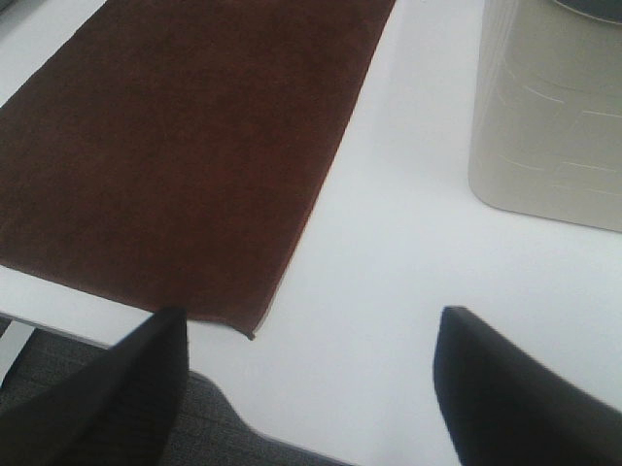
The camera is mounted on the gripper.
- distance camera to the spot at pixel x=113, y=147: 479 mm
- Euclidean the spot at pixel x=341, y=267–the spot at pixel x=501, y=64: 189 mm
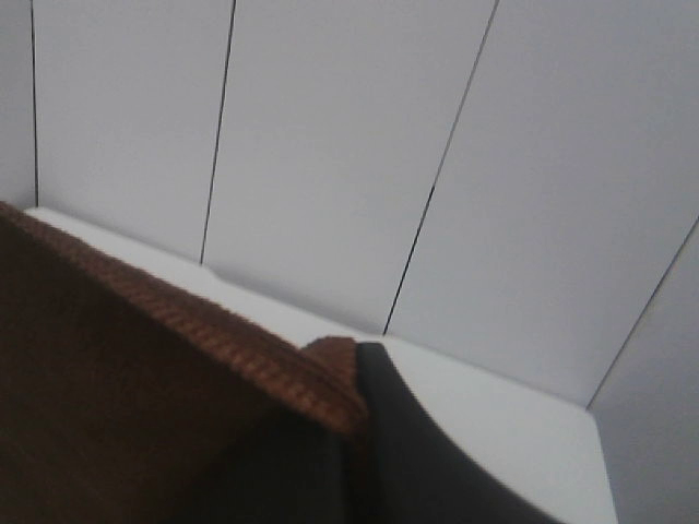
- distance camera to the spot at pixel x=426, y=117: 566 mm
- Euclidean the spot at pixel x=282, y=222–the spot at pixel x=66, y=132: 309 mm
